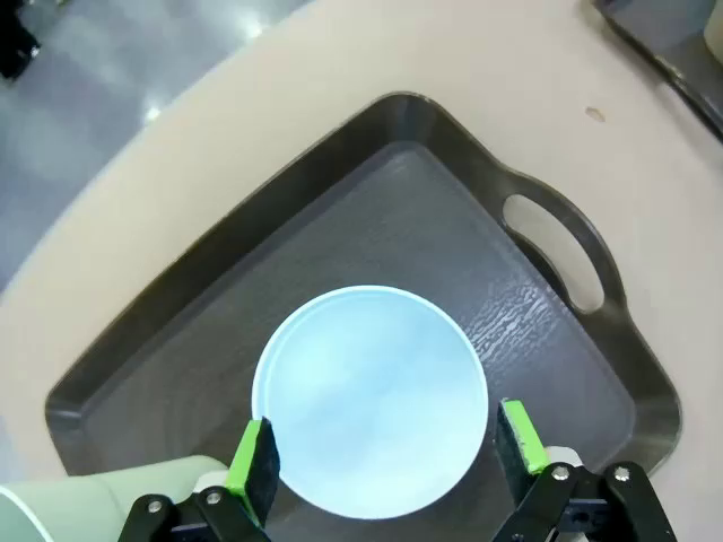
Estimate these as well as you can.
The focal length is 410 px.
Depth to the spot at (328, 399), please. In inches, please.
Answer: 7.6 inches
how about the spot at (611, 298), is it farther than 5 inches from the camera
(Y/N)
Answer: Y
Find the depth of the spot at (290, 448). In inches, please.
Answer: 7.4 inches
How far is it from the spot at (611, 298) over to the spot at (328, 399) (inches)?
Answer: 6.4 inches
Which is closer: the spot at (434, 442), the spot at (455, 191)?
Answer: The spot at (434, 442)
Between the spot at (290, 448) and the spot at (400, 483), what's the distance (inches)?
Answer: 2.2 inches
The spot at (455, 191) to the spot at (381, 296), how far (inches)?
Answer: 3.9 inches
